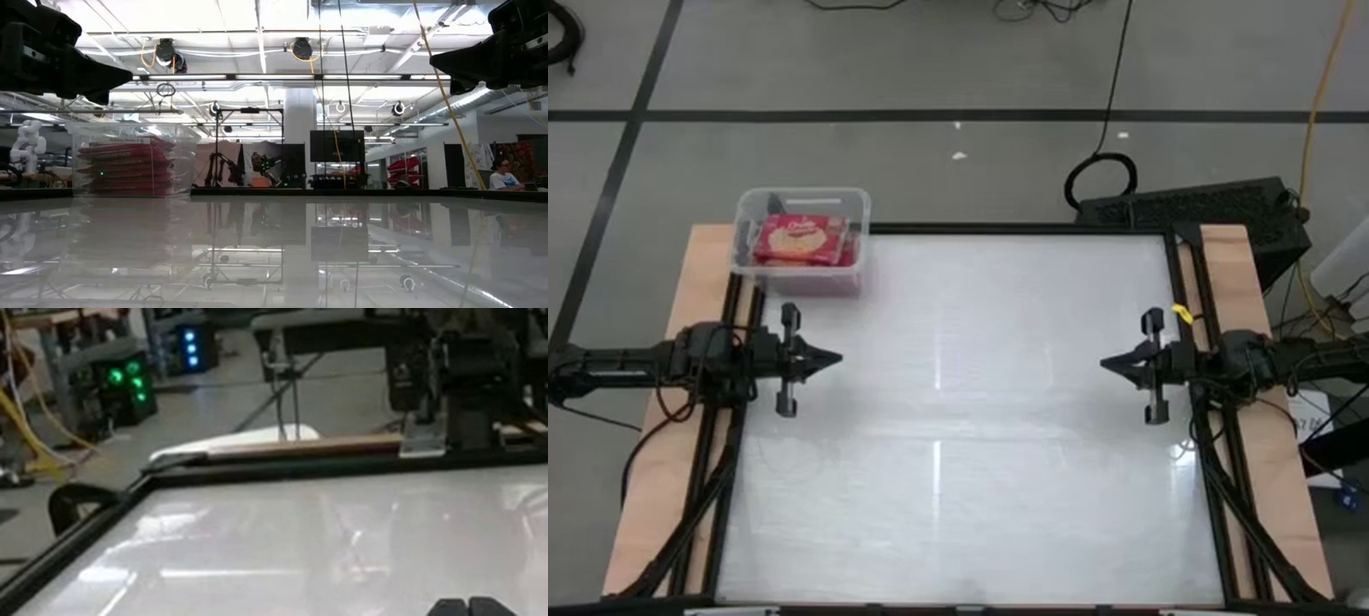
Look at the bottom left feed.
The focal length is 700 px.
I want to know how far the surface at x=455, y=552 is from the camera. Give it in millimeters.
The depth of the surface at x=455, y=552 is 539 mm.
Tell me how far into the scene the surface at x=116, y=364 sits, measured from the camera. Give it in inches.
The range from the camera to the surface at x=116, y=364 is 199.8 in.
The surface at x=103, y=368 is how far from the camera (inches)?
The estimated depth of the surface at x=103, y=368 from the camera is 199.0 in.
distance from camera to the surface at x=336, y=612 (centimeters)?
From the viewpoint of this photo, the surface at x=336, y=612 is 48.1 cm away.
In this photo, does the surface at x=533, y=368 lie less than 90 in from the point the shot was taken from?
yes
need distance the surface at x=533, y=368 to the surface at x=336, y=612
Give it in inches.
Going straight from the surface at x=533, y=368 to the surface at x=336, y=612 covers 26.8 in.
